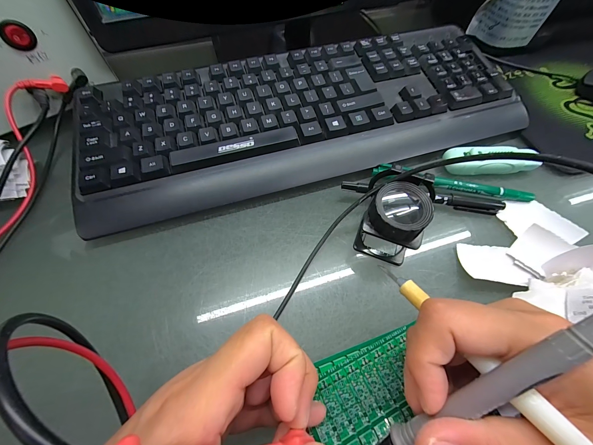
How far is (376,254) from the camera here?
0.667ft

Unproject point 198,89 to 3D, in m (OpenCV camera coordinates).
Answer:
(-0.096, -0.131, 0.246)

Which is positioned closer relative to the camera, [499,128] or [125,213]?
[125,213]

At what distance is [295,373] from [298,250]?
107mm

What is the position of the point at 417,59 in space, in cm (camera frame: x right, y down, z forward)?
(13.4, -18.1, 27.7)

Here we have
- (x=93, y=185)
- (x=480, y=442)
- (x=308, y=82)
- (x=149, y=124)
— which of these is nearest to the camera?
(x=480, y=442)

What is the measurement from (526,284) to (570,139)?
19.7 cm

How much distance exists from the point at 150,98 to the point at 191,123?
0.053m

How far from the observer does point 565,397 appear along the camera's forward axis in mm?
95

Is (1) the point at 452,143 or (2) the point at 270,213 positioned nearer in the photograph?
(2) the point at 270,213

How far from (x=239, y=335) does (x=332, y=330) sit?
89 millimetres

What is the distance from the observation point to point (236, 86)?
0.248 meters

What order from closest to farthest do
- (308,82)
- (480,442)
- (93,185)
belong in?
(480,442)
(93,185)
(308,82)

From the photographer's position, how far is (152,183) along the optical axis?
0.214 meters

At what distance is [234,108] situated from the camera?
23.8cm

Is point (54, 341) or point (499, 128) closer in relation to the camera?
point (54, 341)

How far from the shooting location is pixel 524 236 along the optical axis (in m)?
0.209

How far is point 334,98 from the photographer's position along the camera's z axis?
248 mm

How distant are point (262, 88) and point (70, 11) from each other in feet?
0.599

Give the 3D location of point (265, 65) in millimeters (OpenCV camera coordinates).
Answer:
(-33, -163, 261)

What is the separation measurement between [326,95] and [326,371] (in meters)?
0.238

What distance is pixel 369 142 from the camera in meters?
0.241

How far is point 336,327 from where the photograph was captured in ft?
0.584
